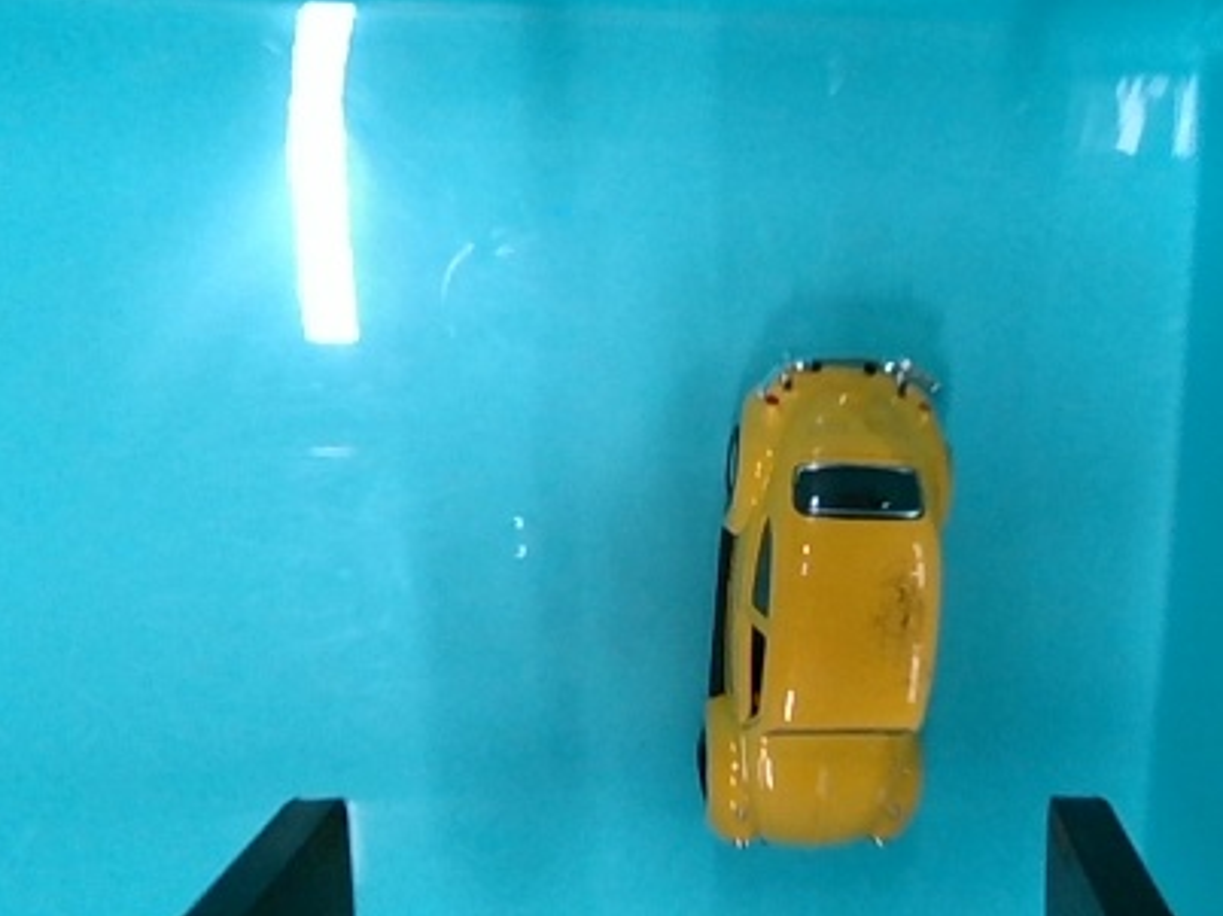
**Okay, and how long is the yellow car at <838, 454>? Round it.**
close to 4 inches

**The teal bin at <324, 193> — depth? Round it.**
It's 9 inches away.

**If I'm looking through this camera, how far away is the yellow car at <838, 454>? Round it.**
Roughly 8 inches.

